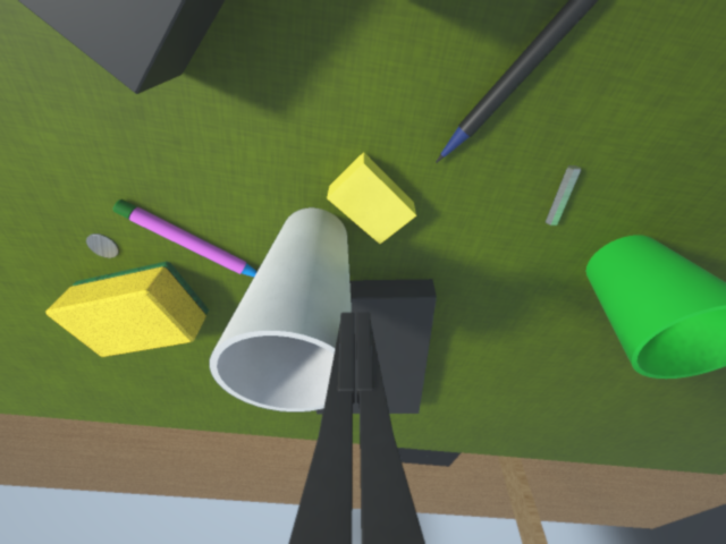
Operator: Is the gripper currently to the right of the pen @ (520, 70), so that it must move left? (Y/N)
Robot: N
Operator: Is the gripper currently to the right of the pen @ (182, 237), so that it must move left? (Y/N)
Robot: Y
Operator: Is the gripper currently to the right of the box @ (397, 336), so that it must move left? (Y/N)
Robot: N
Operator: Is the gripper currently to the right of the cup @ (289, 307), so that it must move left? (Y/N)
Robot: Y
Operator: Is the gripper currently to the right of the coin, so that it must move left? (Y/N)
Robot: Y
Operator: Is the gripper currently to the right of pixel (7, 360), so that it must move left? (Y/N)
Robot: Y
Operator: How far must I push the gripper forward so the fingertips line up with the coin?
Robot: 0.108 metres
